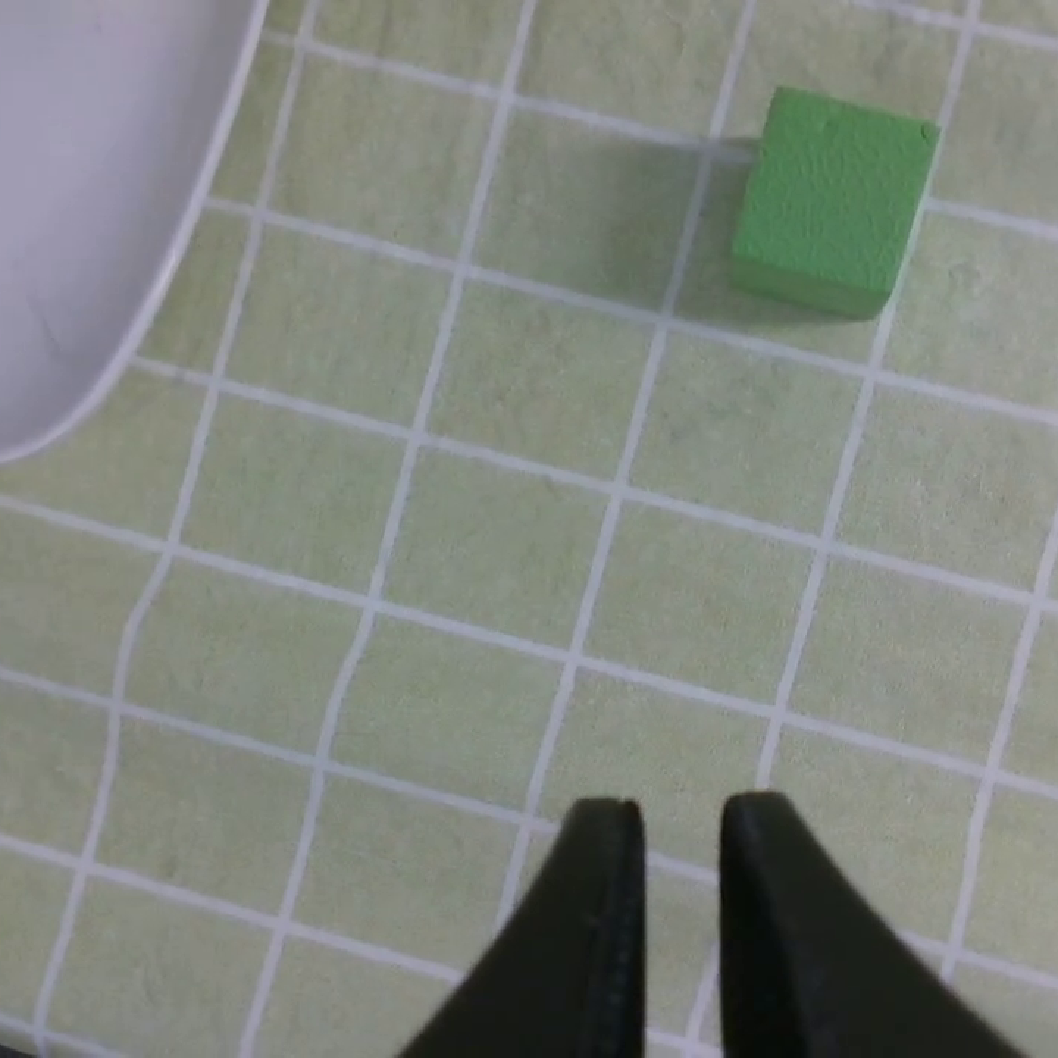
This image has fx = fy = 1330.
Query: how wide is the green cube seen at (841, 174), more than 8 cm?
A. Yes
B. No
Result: B.
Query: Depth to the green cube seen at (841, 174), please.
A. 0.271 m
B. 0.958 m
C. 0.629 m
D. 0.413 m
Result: A.
